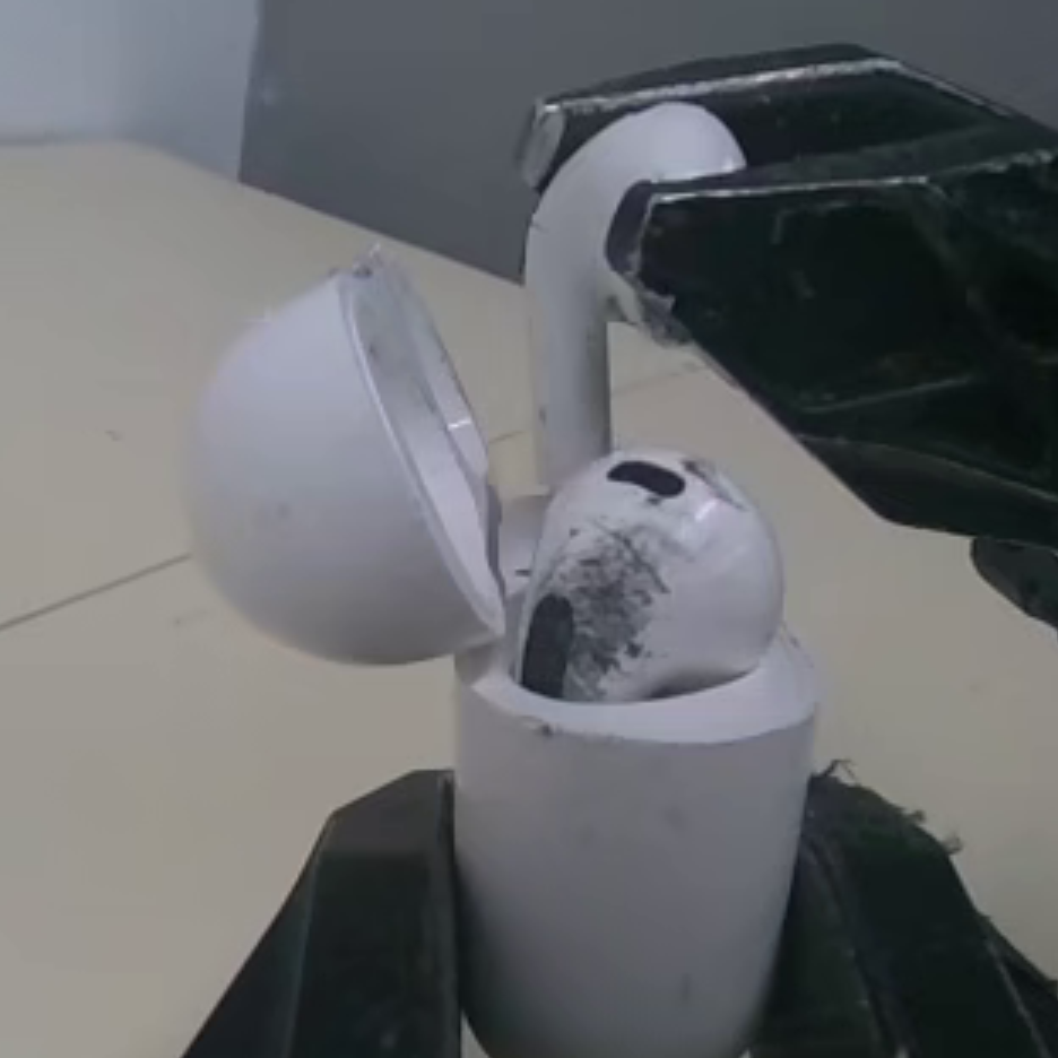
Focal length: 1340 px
(1) What would you say the width of the earbud @ (659, 564) is in centimeters?
Solution: Around 1.4 centimeters
(2) Estimate the camera's range to the earbud @ (659, 564). Measure in centimeters.
Solution: Around 7.0 centimeters
